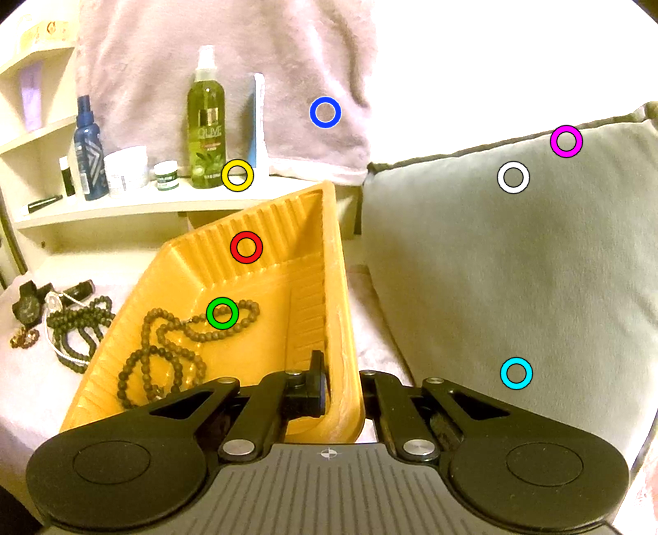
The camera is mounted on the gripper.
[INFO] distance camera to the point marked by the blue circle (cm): 34
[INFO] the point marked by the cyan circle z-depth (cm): 17
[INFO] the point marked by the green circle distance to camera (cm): 27
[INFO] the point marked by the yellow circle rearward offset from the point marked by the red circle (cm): 9
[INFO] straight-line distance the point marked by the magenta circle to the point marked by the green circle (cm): 32
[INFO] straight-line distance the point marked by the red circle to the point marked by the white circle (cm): 24
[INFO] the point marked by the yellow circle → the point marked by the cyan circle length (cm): 39
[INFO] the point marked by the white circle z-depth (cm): 18
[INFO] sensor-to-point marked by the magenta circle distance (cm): 15
